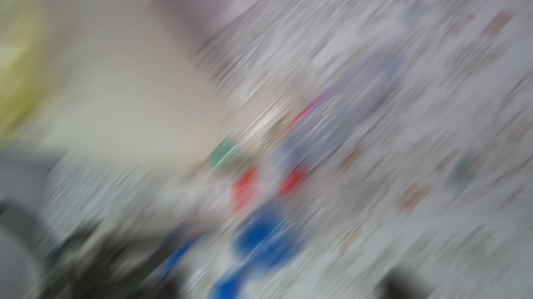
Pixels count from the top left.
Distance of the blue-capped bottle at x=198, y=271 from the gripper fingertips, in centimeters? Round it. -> That's about 19cm.
